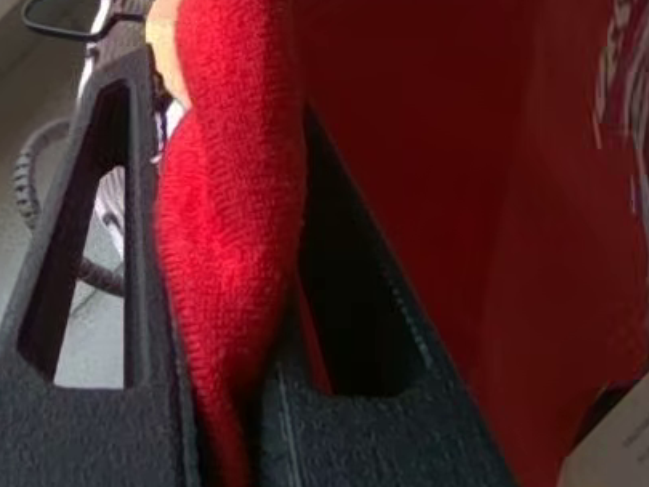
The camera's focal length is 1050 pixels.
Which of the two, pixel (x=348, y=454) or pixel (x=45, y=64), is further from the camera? Pixel (x=45, y=64)
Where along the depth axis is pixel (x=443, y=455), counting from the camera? 3.3 in
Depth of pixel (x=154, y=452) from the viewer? 3.1 in
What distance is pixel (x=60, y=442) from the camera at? 3.0 in
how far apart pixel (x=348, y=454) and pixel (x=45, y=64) 39.7 in
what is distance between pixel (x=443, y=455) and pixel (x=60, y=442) 1.1 in
